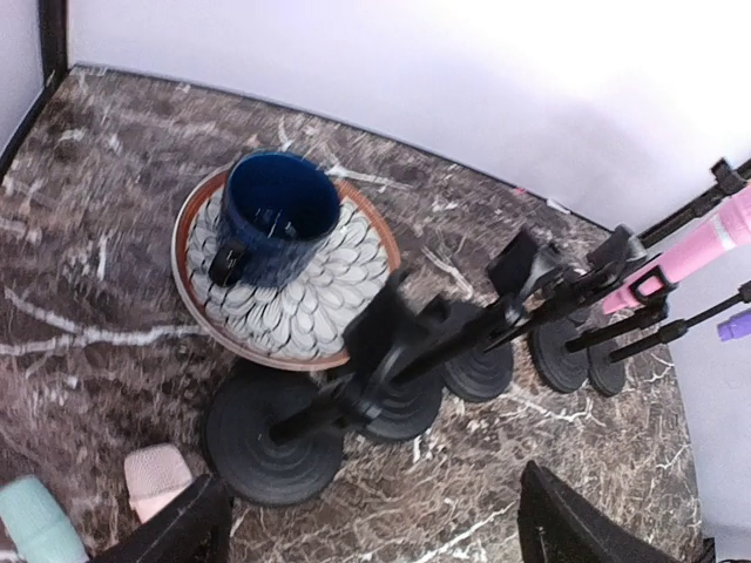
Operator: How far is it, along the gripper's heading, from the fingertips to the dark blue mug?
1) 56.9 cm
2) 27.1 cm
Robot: 2
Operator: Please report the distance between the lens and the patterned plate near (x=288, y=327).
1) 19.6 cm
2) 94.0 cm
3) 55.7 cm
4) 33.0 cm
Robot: 4
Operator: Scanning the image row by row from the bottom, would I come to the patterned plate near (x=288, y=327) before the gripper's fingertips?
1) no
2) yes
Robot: 1
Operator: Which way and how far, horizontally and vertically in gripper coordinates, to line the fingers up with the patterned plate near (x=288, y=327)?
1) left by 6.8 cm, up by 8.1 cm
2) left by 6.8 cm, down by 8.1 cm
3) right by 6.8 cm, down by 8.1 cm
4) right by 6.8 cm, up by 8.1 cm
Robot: 2
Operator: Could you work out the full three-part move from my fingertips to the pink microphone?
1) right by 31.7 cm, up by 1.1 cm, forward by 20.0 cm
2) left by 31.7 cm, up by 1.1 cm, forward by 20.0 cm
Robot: 1
